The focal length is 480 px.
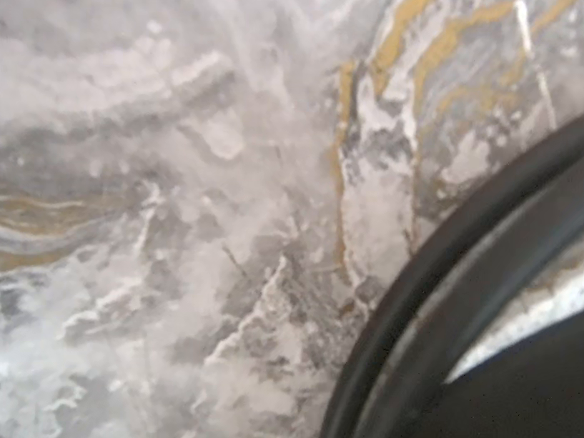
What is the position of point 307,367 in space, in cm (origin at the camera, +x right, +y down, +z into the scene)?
(0.3, 2.6, 8.6)

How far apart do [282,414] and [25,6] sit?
74mm

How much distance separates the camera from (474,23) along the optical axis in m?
0.077

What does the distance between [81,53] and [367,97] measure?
0.146ft

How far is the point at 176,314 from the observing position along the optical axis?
85mm

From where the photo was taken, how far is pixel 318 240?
8.3 centimetres

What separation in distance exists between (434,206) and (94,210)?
0.057m

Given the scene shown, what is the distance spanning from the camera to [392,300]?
0.265 feet

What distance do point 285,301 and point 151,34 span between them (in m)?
0.045

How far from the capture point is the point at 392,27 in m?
0.078

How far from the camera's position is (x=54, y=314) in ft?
0.283

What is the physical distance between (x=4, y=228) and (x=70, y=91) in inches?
0.94

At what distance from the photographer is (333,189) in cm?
8.1

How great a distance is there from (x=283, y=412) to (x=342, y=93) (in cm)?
5.4

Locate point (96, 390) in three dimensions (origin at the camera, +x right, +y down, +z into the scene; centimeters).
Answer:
(-3.5, 2.9, 8.8)

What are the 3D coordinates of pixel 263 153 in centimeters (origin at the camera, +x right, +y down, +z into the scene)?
(-0.4, -0.9, 8.1)

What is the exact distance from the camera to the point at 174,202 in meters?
0.083

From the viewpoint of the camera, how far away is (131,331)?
8.6 cm
